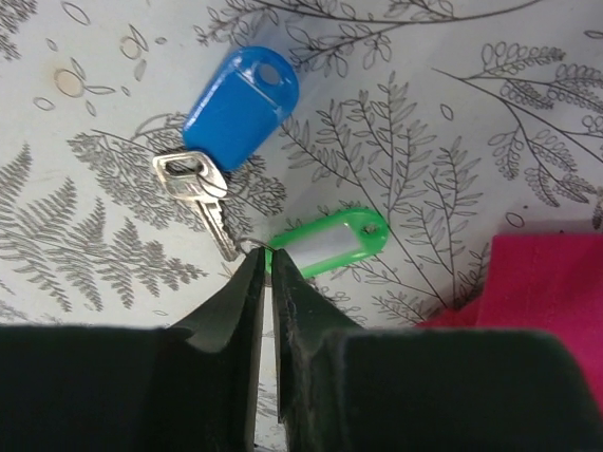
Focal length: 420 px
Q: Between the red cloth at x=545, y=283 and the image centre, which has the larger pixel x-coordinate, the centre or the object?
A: The object
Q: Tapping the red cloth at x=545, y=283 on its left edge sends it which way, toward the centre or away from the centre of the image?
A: Away from the centre
